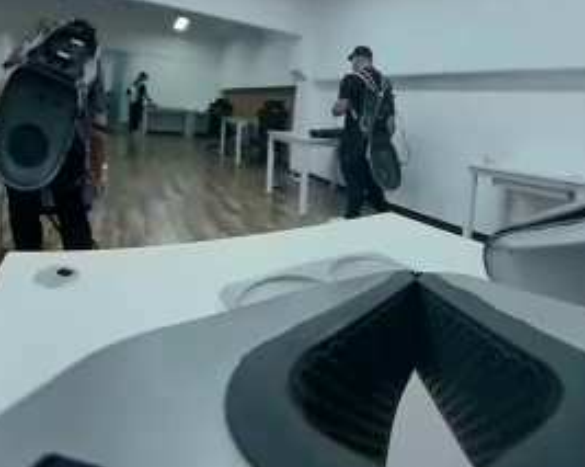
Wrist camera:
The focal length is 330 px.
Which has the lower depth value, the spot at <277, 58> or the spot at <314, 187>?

spot at <314, 187>

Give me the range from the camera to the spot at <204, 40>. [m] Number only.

5.45

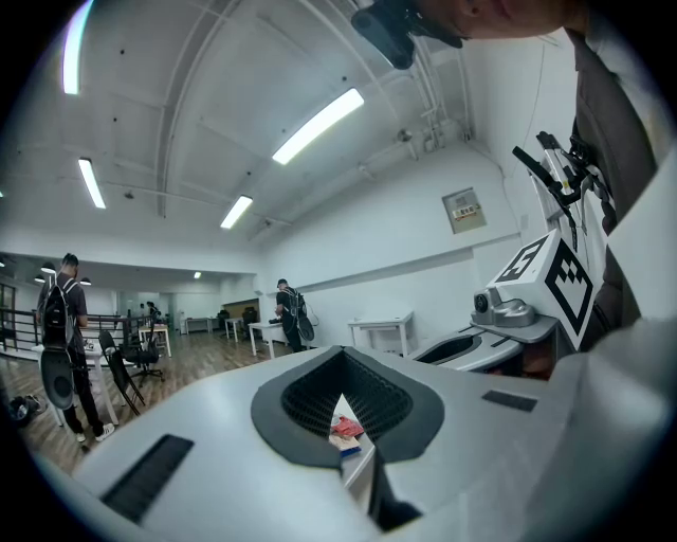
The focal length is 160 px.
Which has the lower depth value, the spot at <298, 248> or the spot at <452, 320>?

spot at <452, 320>

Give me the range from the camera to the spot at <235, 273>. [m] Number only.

3.98

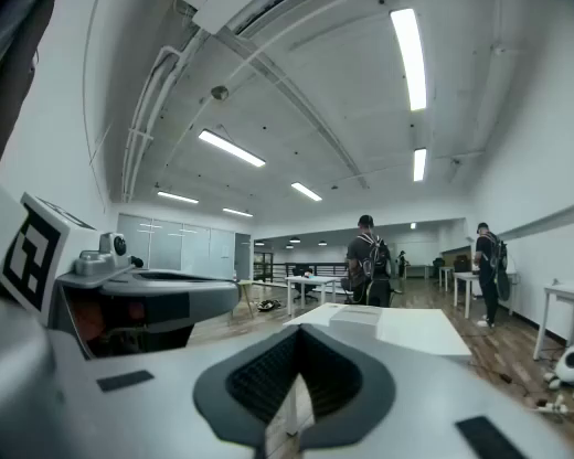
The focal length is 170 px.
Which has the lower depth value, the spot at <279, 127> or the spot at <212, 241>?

spot at <279, 127>

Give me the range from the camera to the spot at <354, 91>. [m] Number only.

1.95

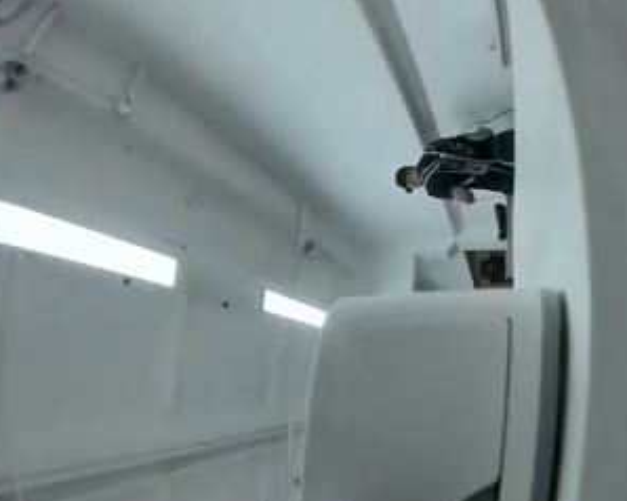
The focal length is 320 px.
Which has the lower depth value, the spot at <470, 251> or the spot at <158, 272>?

spot at <158, 272>

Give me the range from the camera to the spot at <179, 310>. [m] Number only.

2.88

